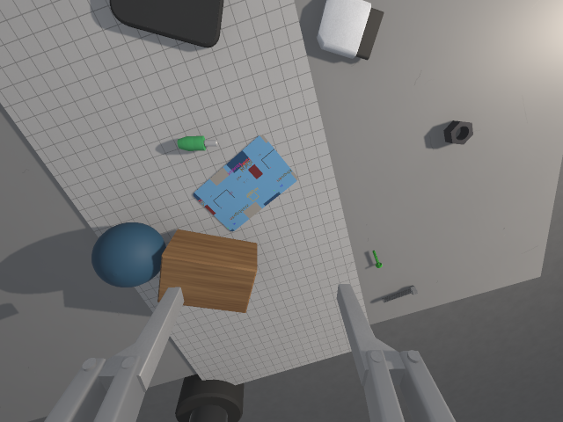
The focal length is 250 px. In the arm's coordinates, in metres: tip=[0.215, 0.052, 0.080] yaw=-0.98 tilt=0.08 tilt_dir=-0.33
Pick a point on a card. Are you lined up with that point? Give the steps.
Card: at (246, 184)
Spot straight below the gripper: (259, 210)
Offset right in the image ≈ -0.010 m
Offset up in the image ≈ 0.027 m
Image right, in the arm's axes = (cos(yaw), sin(yaw)) = (cos(-0.98), sin(-0.98)) = (0.557, -0.830)
Image up, in the arm's axes = (-sin(yaw), cos(yaw)) = (0.830, 0.557)
Move = offset right × image right + offset up × image up = -0.010 × (0.557, -0.830) + 0.027 × (0.830, 0.557) = (0.017, 0.023) m
Goal = tip + move = (0.215, 0.052) + (0.017, 0.023) = (0.232, 0.075) m
Length of the move = √(0.017² + 0.023²) = 0.029 m
Lined up (within 0.02 m)? 0.029 ≥ 0.02, so no
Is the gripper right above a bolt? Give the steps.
Bolt: at (377, 264)
Spot straight below the gripper: (259, 210)
Offset right in the image ≈ 0.132 m
Offset up in the image ≈ -0.071 m
Image right, in the arm's axes = (cos(yaw), sin(yaw)) = (cos(-0.98), sin(-0.98)) = (0.557, -0.830)
Image up, in the arm's axes = (-sin(yaw), cos(yaw)) = (0.830, 0.557)
Move = offset right × image right + offset up × image up = 0.132 × (0.557, -0.830) + (-0.071) × (0.830, 0.557) = (0.015, -0.149) m
Goal = tip + move = (0.215, 0.052) + (0.015, -0.149) = (0.230, -0.097) m
Length of the move = √(0.015² + (-0.149)²) = 0.150 m
Lined up (within 0.02 m)? 0.150 ≥ 0.02, so no
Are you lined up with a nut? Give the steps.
Nut: at (463, 134)
Spot straight below the gripper: (259, 210)
Offset right in the image ≈ 0.191 m
Offset up in the image ≈ 0.069 m
Image right, in the arm's axes = (cos(yaw), sin(yaw)) = (cos(-0.98), sin(-0.98)) = (0.557, -0.830)
Image up, in the arm's axes = (-sin(yaw), cos(yaw)) = (0.830, 0.557)
Move = offset right × image right + offset up × image up = 0.191 × (0.557, -0.830) + 0.069 × (0.830, 0.557) = (0.164, -0.120) m
Goal = tip + move = (0.215, 0.052) + (0.164, -0.120) = (0.379, -0.068) m
Length of the move = √(0.164² + (-0.120)²) = 0.203 m
Lined up (within 0.02 m)? 0.203 ≥ 0.02, so no
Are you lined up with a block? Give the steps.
Block: at (209, 270)
Spot straight below the gripper: (259, 210)
Offset right in the image ≈ -0.043 m
Offset up in the image ≈ -0.034 m
Image right, in the arm's axes = (cos(yaw), sin(yaw)) = (cos(-0.98), sin(-0.98)) = (0.557, -0.830)
Image up, in the arm's axes = (-sin(yaw), cos(yaw)) = (0.830, 0.557)
Move = offset right × image right + offset up × image up = -0.043 × (0.557, -0.830) + (-0.034) × (0.830, 0.557) = (-0.052, 0.017) m
Goal = tip + move = (0.215, 0.052) + (-0.052, 0.017) = (0.163, 0.069) m
Length of the move = √((-0.052)² + 0.017²) = 0.055 m
Lined up (within 0.02 m)? 0.055 ≥ 0.02, so no
